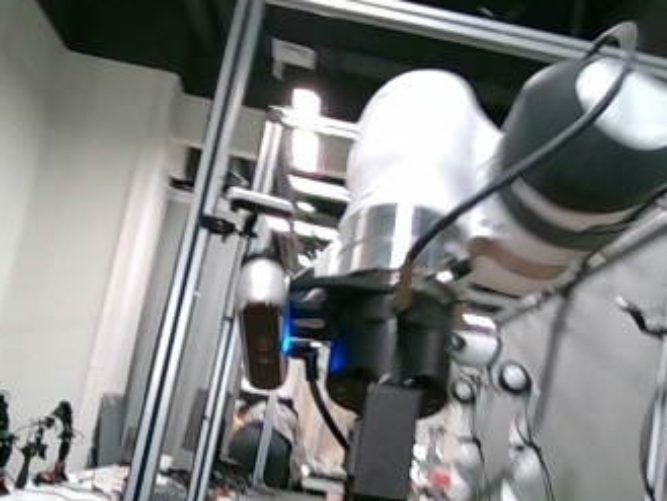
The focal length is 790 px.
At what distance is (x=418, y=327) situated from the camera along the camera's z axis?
517 mm

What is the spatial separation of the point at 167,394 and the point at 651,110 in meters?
1.049

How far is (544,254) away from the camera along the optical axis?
0.523m

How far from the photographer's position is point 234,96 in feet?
4.793

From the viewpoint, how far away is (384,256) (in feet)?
1.707

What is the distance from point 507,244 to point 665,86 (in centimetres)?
14.4

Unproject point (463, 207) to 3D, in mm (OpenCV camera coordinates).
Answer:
(84, -27, 505)

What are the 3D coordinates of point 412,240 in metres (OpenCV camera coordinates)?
(0.053, -0.006, 0.522)

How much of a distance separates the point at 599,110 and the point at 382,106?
0.724 feet

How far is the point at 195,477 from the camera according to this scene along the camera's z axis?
1947 mm

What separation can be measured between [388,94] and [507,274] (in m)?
0.191

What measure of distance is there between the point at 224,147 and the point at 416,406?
3.355 ft

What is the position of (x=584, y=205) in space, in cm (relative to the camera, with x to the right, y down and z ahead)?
(15.5, -2.7, 48.0)

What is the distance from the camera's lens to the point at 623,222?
0.505m

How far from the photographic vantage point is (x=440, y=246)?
1.737 ft

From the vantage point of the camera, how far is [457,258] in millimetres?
535

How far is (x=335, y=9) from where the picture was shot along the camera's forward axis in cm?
159.7
